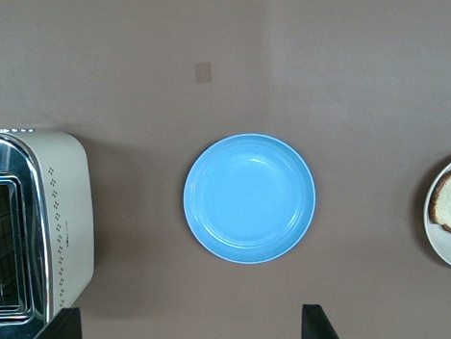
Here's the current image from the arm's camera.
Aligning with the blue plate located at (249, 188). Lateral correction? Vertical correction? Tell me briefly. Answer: 2.3 inches right and 0.2 inches up should do it.
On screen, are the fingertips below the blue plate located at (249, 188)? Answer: Yes.
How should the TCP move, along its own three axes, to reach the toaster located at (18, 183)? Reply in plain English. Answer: 7.8 inches left, 1.3 inches up and 9.0 inches forward to reach the toaster.
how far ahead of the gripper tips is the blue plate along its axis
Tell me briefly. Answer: 16.2 inches in the pointing direction.
